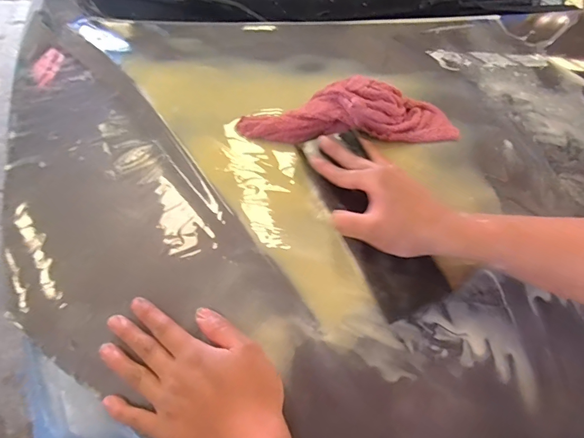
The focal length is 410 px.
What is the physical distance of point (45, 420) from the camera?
21.46 inches

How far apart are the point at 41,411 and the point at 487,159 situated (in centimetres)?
65.2

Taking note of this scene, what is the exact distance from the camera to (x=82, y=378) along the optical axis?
1.356 feet

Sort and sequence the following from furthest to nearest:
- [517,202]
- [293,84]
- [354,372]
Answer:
[293,84] > [517,202] > [354,372]

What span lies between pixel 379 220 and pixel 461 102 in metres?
0.314

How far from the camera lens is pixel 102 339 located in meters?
0.419

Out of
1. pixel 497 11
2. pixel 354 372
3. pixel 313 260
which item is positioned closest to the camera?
pixel 354 372

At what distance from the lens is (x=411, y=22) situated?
0.743 m

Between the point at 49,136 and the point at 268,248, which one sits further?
the point at 49,136

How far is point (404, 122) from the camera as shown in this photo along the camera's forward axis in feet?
1.723

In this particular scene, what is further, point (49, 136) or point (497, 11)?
point (497, 11)

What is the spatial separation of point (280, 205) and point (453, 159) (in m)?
0.237

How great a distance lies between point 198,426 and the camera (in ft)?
1.142

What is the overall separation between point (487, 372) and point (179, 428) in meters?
0.289

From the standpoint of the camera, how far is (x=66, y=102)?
613 millimetres

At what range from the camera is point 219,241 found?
0.448m

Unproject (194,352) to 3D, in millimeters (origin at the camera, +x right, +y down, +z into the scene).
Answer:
(-86, 119, 380)

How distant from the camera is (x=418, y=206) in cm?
38.8

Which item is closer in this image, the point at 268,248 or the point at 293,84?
the point at 268,248

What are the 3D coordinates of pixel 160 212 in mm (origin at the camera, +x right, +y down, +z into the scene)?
(-144, -8, 472)

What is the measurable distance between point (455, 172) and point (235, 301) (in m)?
0.315

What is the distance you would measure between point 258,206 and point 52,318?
231 millimetres

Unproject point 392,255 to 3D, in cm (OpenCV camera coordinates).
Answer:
(10.2, 3.6, 40.2)
